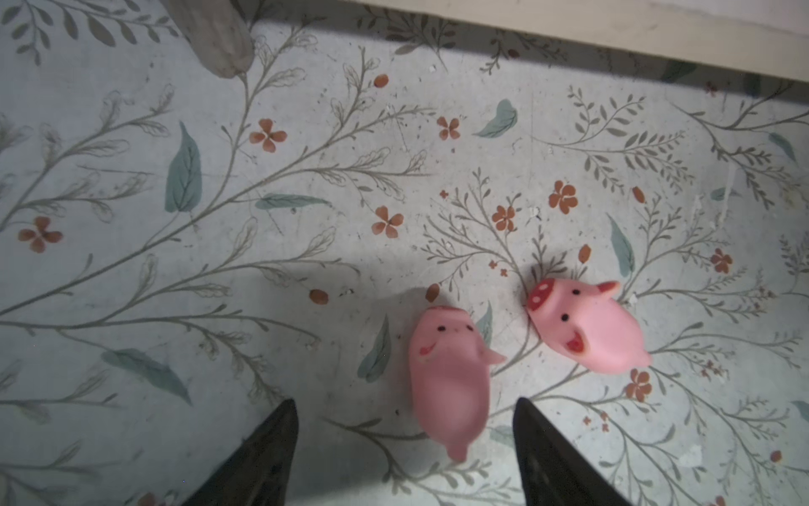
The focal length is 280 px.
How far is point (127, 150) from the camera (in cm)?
11.3
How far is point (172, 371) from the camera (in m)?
0.107
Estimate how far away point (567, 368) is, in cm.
13.6
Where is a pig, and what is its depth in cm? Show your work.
Pixel: (582, 324)
Endpoints: (548, 345), (624, 309)
Size in the image = sqrt((624 - 548)**2 + (345 - 309)**2) = 84 px
True size ~ 3.3 cm
Depth = focal length * true size / size in the image = 280 * 3.3 / 84 = 11.0 cm
